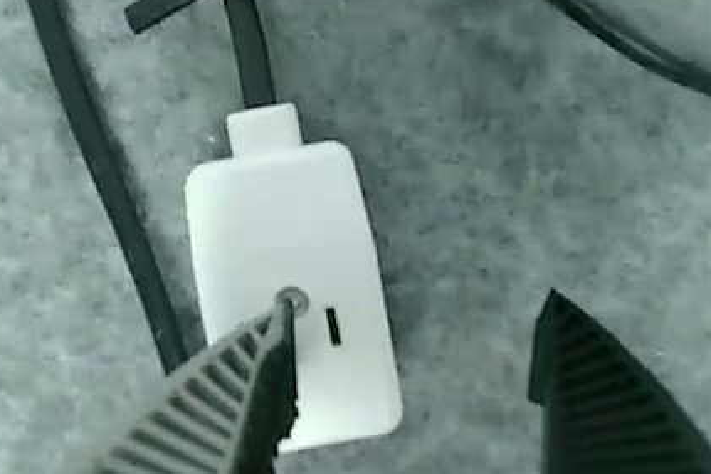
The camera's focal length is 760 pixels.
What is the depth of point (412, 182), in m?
0.143
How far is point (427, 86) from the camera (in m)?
0.139
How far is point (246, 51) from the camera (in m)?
0.134
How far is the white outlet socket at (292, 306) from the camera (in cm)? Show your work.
Actual size ≈ 6.1 cm
Opposite edges: (256, 109), (318, 446)
Size in the image = √((318 - 256)² + (446 - 109)²) = 343 px
Depth = focal length · actual size / size in the image = 760 · 6.1 / 343 = 13.5 cm
